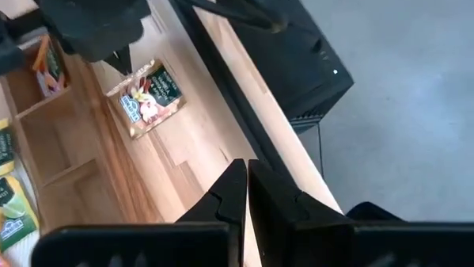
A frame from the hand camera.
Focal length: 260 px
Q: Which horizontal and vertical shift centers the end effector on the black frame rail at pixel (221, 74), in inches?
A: left 0.6, then up 0.3
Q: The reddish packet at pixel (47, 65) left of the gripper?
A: yep
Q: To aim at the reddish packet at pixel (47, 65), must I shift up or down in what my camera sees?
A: up
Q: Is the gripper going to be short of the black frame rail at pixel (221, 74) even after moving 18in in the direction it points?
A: nope
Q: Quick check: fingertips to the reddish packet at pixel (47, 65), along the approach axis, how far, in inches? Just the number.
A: 7.5
